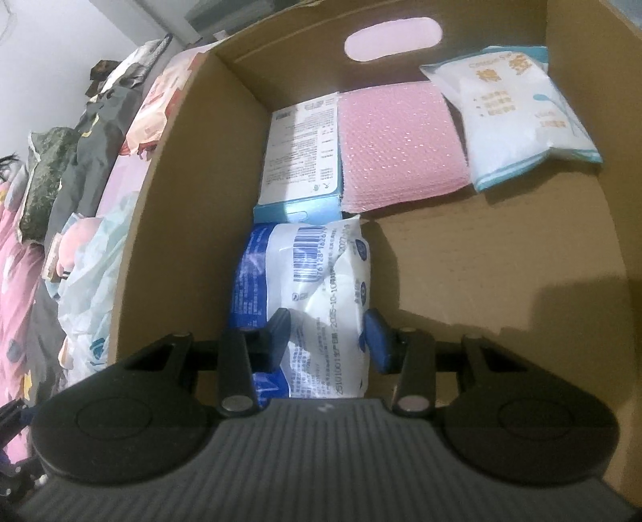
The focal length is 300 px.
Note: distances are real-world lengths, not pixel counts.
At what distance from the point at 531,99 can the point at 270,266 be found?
0.608ft

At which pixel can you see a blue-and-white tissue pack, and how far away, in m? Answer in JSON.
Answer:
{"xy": [313, 289], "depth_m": 0.133}

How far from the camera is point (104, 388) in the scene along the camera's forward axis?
5.0cm

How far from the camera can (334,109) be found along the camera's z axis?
0.769ft

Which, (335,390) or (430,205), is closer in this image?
(335,390)

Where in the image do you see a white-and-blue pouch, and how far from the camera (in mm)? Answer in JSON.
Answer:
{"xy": [517, 117], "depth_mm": 139}

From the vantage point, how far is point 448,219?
175 millimetres

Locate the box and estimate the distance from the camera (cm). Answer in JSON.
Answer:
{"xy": [192, 200], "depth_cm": 17.8}

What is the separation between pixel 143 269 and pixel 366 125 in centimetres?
17.3

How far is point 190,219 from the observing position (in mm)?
174

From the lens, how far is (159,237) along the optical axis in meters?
0.152

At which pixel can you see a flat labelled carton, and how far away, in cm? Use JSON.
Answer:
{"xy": [301, 160], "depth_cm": 23.3}

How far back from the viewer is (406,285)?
0.569 feet

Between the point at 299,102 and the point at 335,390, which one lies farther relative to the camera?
the point at 299,102

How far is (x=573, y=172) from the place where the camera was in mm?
145

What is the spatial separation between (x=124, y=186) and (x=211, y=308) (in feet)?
1.204

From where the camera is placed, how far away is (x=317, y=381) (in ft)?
0.413

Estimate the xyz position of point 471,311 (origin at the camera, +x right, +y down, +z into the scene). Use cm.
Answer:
(8.2, 3.8, 15.2)

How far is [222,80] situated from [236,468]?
257 mm

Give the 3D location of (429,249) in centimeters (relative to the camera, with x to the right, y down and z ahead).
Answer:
(6.3, 0.3, 17.5)

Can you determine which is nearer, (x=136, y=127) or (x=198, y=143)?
(x=198, y=143)
